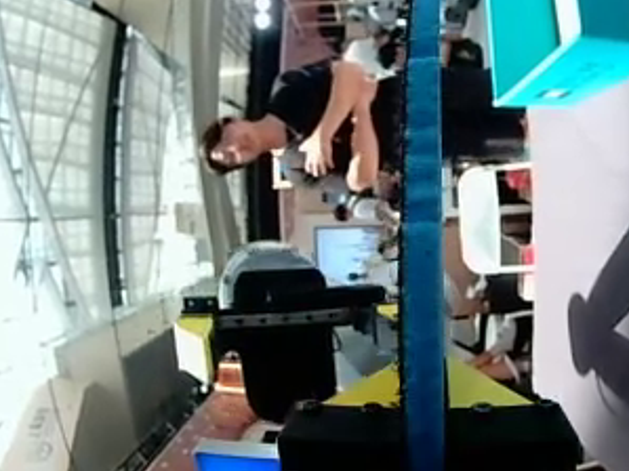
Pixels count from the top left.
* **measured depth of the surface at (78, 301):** 498 cm
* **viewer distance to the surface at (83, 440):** 420 cm
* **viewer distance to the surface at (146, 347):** 569 cm
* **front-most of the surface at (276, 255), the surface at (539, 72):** the surface at (276, 255)
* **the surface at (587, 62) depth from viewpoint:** 43 cm
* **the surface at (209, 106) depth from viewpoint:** 625 cm
